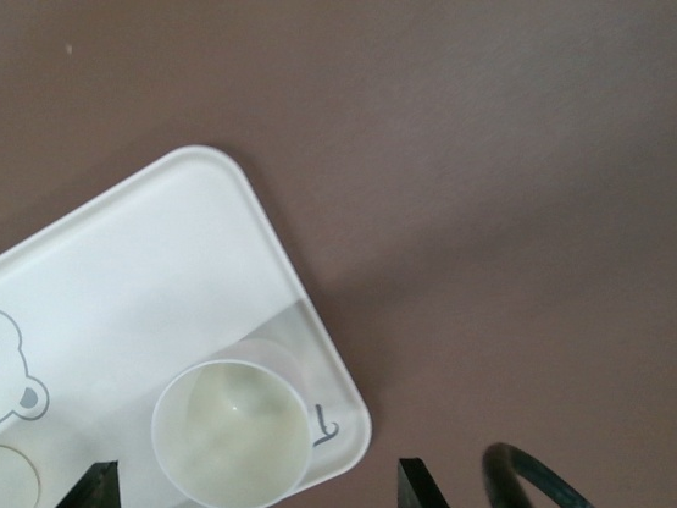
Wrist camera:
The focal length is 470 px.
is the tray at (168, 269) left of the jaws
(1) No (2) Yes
(2) Yes
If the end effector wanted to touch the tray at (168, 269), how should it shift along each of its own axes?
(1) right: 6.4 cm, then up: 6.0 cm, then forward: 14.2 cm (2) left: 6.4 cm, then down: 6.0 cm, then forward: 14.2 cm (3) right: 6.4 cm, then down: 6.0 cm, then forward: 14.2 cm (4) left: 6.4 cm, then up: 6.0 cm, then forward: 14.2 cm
(4) left: 6.4 cm, then up: 6.0 cm, then forward: 14.2 cm
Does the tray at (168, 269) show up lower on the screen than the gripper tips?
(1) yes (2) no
(2) no
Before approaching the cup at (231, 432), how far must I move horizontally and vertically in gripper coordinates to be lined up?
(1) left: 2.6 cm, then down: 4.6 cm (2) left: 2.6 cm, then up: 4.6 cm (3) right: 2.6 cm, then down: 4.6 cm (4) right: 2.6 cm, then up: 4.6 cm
(1) left: 2.6 cm, then down: 4.6 cm
